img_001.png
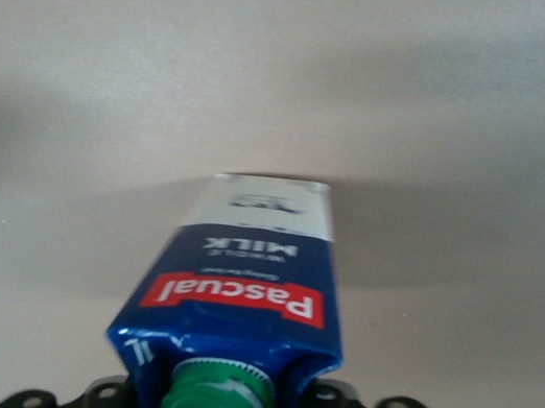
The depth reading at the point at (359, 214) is 11.5 inches.
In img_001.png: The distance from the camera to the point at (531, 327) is 12.3 inches.
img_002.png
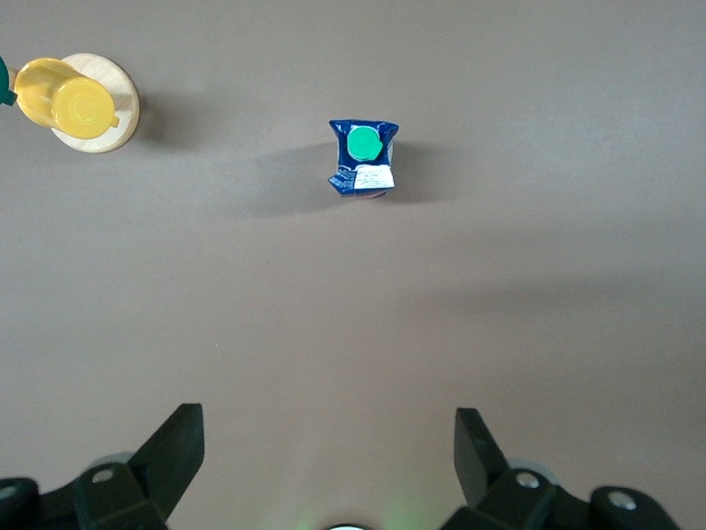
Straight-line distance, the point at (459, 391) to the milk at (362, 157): 16.5 inches.
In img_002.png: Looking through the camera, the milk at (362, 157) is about 16.2 inches away.
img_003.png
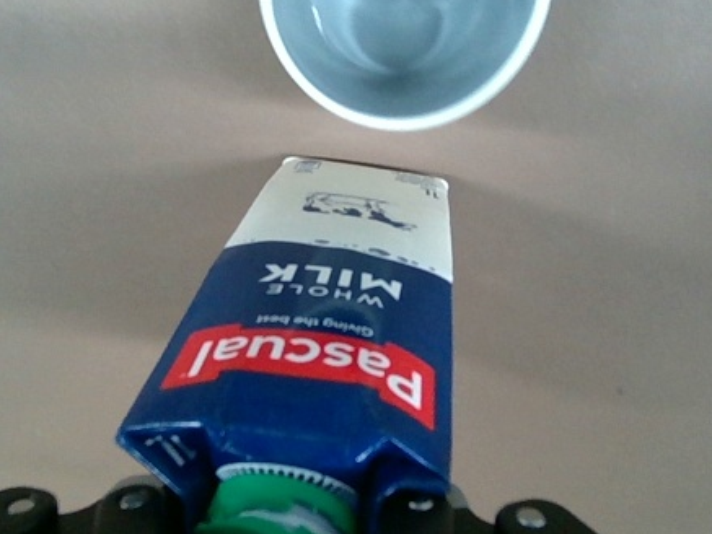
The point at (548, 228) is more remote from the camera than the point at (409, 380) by 6.7 inches.
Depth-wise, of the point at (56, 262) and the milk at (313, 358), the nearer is the milk at (313, 358).
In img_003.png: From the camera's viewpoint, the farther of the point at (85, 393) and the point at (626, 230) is the point at (85, 393).
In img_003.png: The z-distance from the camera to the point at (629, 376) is 12.9 inches.
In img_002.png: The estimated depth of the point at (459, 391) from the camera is 26.2 inches.
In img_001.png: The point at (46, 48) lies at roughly 10.7 inches from the camera.
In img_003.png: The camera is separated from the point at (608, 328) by 12.5 inches.
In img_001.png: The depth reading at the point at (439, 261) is 11.8 inches.
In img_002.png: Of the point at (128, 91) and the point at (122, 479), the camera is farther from the point at (128, 91).
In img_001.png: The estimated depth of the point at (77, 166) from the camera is 11.6 inches.
